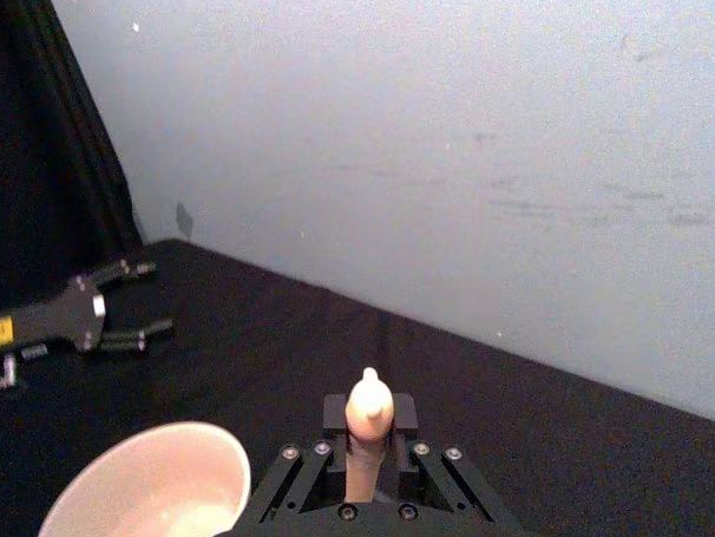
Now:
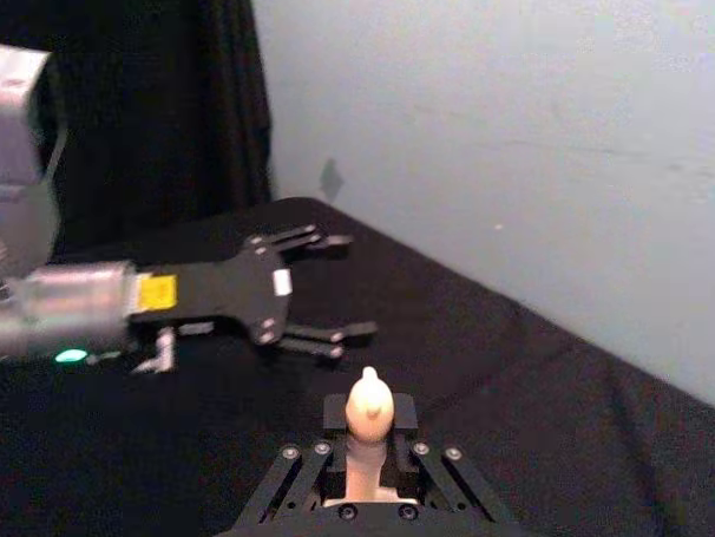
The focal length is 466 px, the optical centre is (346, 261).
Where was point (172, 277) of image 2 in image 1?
[9, 318]
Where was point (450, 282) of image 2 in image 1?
[279, 285]
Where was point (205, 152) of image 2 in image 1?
[68, 215]
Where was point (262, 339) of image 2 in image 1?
[85, 347]
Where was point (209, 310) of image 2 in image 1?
[41, 336]
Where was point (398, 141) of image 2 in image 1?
[221, 180]
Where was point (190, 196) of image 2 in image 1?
[61, 258]
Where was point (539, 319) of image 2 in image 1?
[341, 298]
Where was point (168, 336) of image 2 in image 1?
[11, 360]
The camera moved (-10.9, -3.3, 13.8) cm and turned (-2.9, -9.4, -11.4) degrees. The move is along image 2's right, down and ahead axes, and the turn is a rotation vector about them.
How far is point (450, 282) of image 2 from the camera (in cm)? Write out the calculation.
Same point in image 1: (279, 285)
Lens distortion: small
With the camera's turn undone = (279, 285) rotated by (2.9, 9.4, 11.4) degrees = (354, 255)
Shift in x = 354 − 450 = -96 px
Pixels from centre = 354 − 346 = 8 px
Depth = (focal length × move right − pixels from centre × move ahead) / shift = (466 × (-10.9) − 8 × 13.8) / (-96) = (-5079.4 − 110.4) / (-96) = -5189.8 / (-96) = 54.1 cm
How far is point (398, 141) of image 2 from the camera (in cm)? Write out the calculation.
Same point in image 1: (221, 180)
Lens distortion: small
With the camera's turn undone = (221, 180) rotated by (2.9, 9.4, 11.4) degrees = (319, 143)
Shift in x = 319 − 398 = -79 px
Pixels from centre = 319 − 346 = -27 px
Depth = (focal length × move right − pixels from centre × move ahead) / shift = (466 × (-10.9) − (-27) × 13.8) / (-79) = (-5079.4 − (-372.6)) / (-79) = -4706.8 / (-79) = 59.6 cm
